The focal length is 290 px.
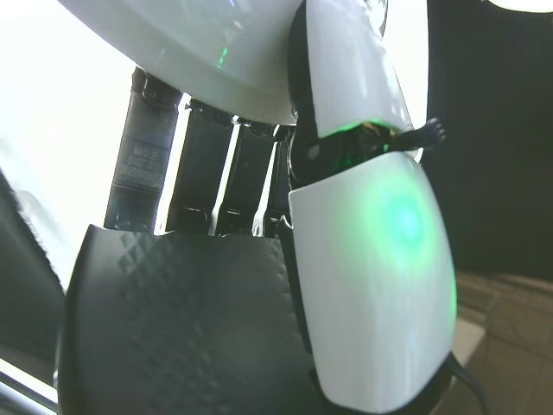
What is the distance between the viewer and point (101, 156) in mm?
400

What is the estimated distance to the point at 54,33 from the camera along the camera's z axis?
334 millimetres

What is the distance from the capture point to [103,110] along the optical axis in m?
0.382

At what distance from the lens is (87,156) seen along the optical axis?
0.395m
